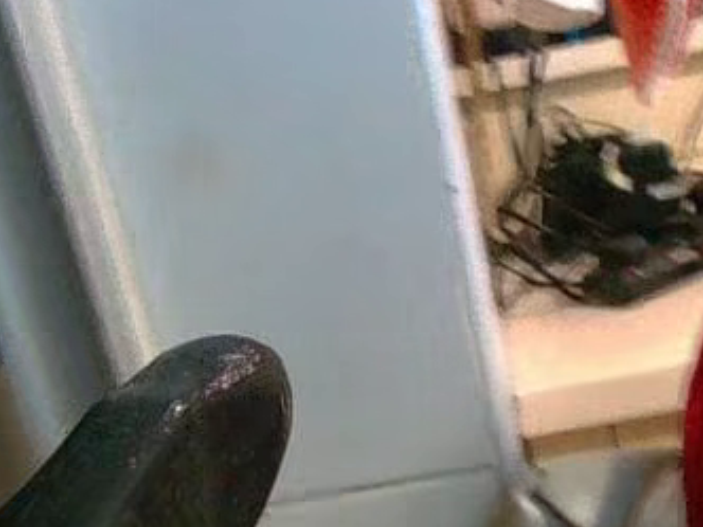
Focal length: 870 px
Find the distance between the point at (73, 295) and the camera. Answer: 14.6 inches.
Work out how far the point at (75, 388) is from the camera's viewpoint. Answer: 15.0 inches.
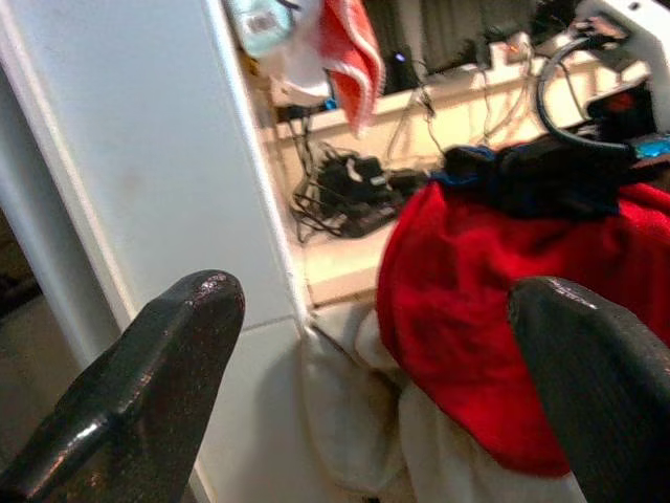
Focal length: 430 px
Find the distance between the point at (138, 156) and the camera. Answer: 13.1 inches.
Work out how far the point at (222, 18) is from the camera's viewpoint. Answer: 12.7 inches.
